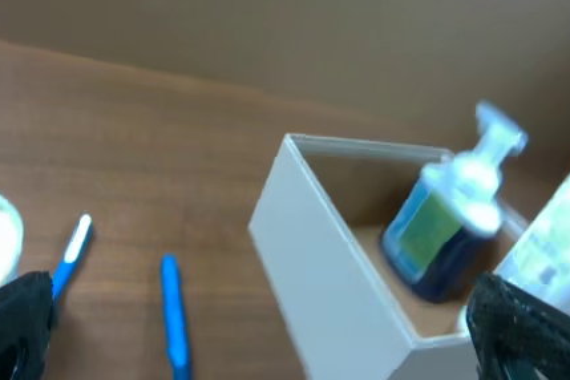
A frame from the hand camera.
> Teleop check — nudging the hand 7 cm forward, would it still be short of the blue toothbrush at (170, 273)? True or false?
True
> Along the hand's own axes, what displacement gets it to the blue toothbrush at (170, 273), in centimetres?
It's 6.8 cm to the left, 15.2 cm down and 17.0 cm forward in the gripper's frame.
